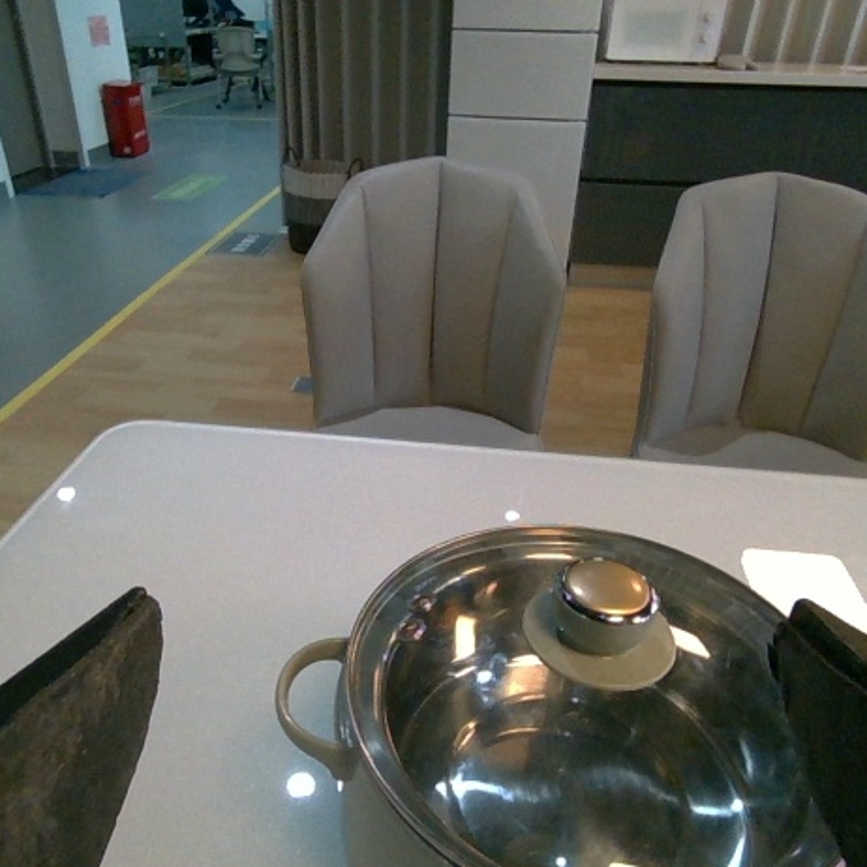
How would you describe where the pot located at (321,828) is, relative to the fingers, on all three gripper axes?
53 millimeters to the left, then 345 millimeters down, then 201 millimeters forward
left or right of the jaws: the lid knob located at (608,597)
Right
How much farther forward along the gripper's pointing direction is the lid knob located at (608,597) than the fingertips?
About 170 millimeters
